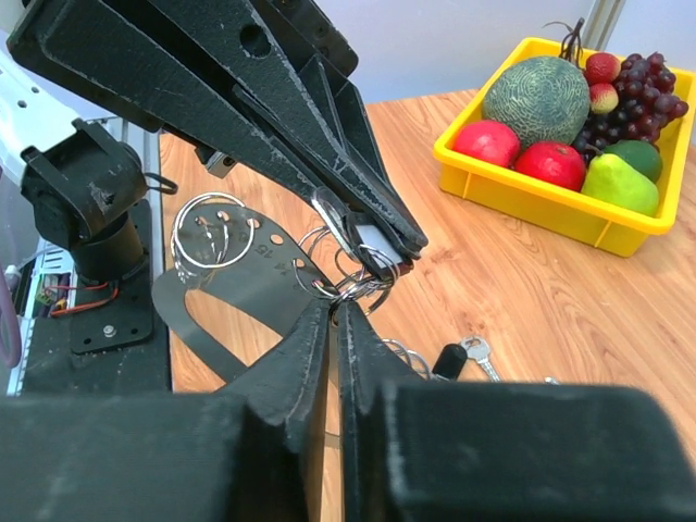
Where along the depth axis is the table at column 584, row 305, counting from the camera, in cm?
Estimated at 45.6 centimetres.
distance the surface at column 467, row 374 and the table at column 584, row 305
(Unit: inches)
Approximately 5.8 inches.
